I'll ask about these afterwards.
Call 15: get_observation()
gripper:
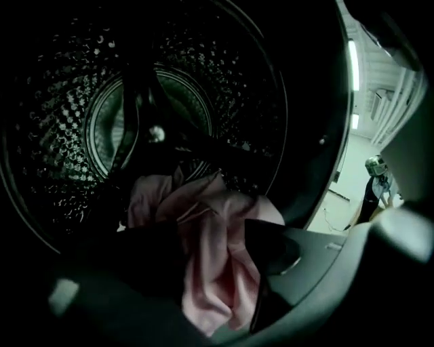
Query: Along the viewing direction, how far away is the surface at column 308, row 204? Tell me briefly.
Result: Close to 4.6 in.
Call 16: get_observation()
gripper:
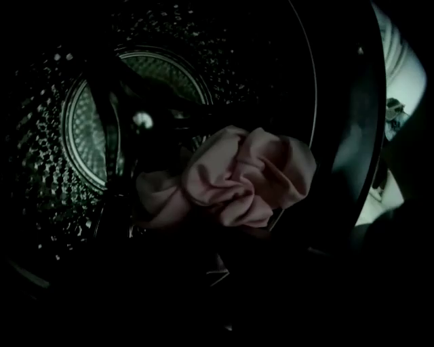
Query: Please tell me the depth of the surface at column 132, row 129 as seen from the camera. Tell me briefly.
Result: Roughly 10.6 in from the viewpoint.
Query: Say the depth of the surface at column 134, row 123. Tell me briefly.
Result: Depth: 10.5 in.
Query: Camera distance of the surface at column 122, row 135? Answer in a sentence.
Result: I'd say 9.7 in.
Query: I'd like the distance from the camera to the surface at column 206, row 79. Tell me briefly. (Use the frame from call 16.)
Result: Depth: 11.1 in.
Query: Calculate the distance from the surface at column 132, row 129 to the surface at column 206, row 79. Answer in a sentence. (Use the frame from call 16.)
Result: It's about 11.9 in.
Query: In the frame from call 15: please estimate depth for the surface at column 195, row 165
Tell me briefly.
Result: 19.1 in or so.
